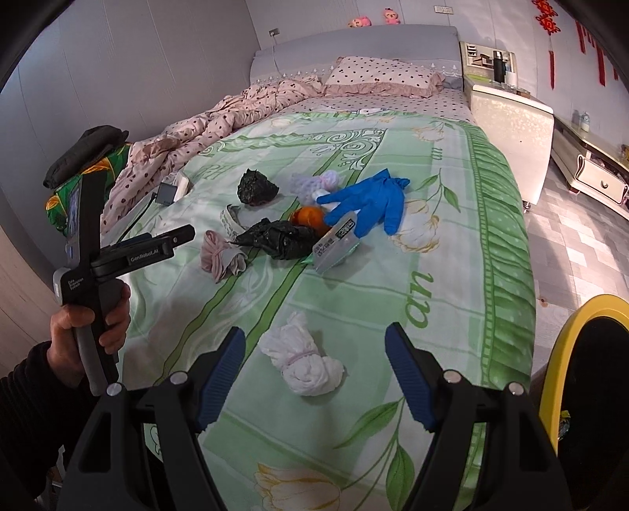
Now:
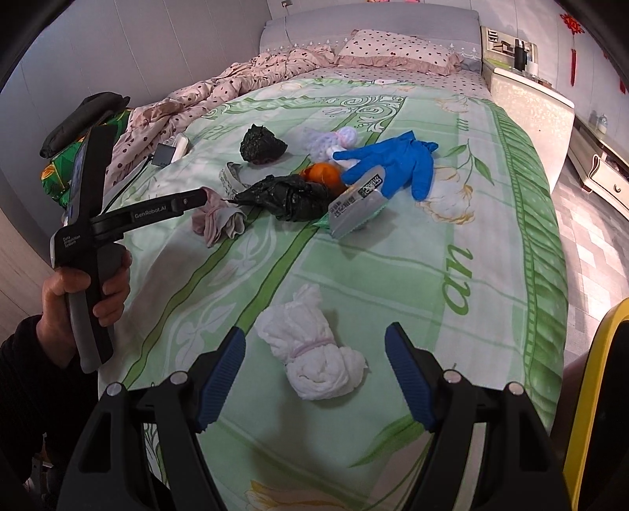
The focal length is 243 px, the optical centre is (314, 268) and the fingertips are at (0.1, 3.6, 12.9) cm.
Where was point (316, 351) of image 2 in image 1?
[303, 359]
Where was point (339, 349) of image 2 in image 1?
[321, 358]
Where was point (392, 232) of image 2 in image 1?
[366, 264]
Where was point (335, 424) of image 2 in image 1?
[322, 416]
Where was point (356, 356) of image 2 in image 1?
[335, 362]
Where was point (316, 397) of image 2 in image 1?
[304, 393]
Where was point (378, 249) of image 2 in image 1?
[354, 279]
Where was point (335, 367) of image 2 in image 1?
[317, 370]
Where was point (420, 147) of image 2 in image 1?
[392, 185]
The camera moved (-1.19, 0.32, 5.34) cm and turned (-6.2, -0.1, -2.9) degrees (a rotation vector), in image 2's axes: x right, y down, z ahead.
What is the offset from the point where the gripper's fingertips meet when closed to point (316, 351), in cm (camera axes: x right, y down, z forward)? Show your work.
In image 1: (303, 359)
Lens distortion: too large to triangulate
Estimated depth ≈ 13.3 cm
Right of the camera ≈ 0.1 cm
Down from the camera ≈ 4.8 cm
From the fingertips = (right, down, depth) − fingertips = (0.1, 4.8, 13.3) − (0.1, 3.6, 12.9) = (0.0, 1.2, 0.4) cm
Is that point where the fingertips would close? maybe
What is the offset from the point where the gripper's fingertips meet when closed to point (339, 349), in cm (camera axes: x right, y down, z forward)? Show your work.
In image 1: (321, 358)
Lens distortion: small
With the camera's turn undone = (321, 358) rotated by (6.2, 0.1, 2.9) degrees = (317, 329)
Parallax in x = 317 − 339 = -22 px
Pixels from centre = 317 − 314 = 3 px
Depth = (focal length × move right − pixels from centre × move ahead) / parallax = (243 × (-1.19) − 3 × 5.34) / (-22) = (-289.17 − 16.02) / (-22) = -305.19 / (-22) = 13.9 cm
Right of the camera ≈ 1.5 cm
Down from the camera ≈ 4.9 cm
From the fingertips = (right, down, depth) − fingertips = (1.5, 4.9, 13.9) − (0.1, 3.6, 12.9) = (1.4, 1.3, 1.0) cm
Is that point where the fingertips would close? maybe
